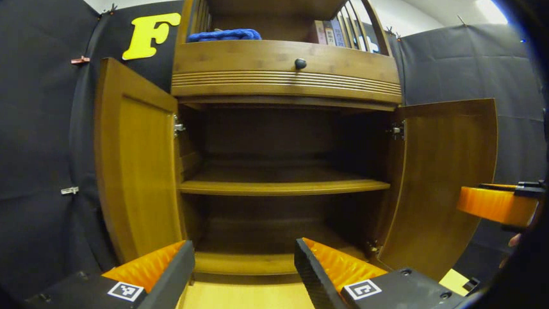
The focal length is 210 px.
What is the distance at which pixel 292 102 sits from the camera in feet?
1.477

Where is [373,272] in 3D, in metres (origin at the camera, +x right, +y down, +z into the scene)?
(0.058, 0.074, 0.087)

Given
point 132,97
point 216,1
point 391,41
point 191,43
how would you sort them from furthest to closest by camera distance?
point 391,41
point 216,1
point 191,43
point 132,97

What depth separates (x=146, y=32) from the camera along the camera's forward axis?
28.92 inches

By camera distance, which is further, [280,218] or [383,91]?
[280,218]

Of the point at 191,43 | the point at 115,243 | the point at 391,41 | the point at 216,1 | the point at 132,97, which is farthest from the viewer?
the point at 391,41

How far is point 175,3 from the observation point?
77.7cm

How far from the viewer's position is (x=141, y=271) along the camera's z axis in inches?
3.16

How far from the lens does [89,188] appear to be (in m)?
0.714

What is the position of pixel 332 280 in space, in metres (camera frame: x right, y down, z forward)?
(0.034, 0.075, 0.086)

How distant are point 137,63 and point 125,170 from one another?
91.5cm

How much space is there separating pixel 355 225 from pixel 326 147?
1.256ft

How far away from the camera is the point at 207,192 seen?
0.446 m

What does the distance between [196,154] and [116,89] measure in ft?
1.640

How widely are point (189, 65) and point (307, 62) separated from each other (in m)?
0.279

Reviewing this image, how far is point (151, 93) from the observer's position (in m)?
0.251

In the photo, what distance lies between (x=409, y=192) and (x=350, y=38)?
0.674m

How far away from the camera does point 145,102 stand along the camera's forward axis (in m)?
0.233

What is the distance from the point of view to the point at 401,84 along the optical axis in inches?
45.99

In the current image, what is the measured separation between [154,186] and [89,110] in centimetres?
87.9

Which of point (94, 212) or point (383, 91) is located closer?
point (383, 91)

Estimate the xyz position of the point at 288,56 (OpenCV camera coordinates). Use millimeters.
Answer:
(41, -260, 431)

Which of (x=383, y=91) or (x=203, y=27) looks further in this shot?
(x=203, y=27)
